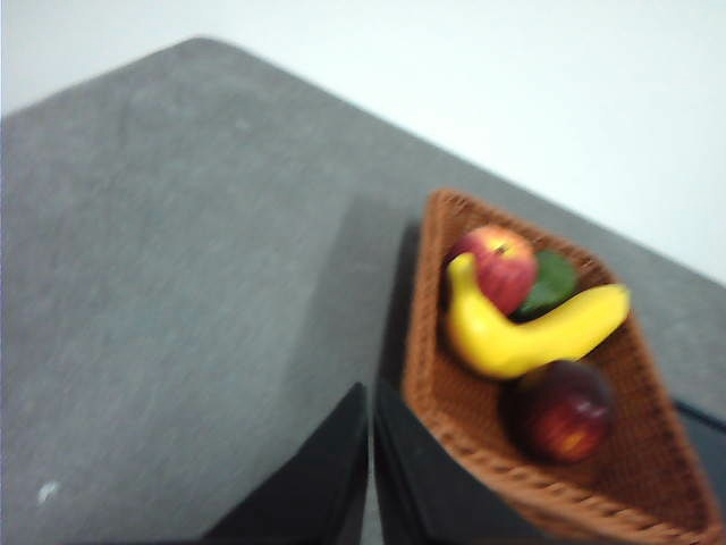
Query: Give the 3D distance separating the surface at column 142, row 69 and the surface at column 169, row 108. Measure in inches.
Result: That's roughly 3.0 inches.
Query: Give a pixel on a plum, and its distance along the optical axis in inches.
Result: column 562, row 410, 12.1 inches
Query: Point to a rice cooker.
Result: I can't tell, because I don't see any rice cooker.
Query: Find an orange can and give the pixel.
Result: I don't see any orange can in this image.
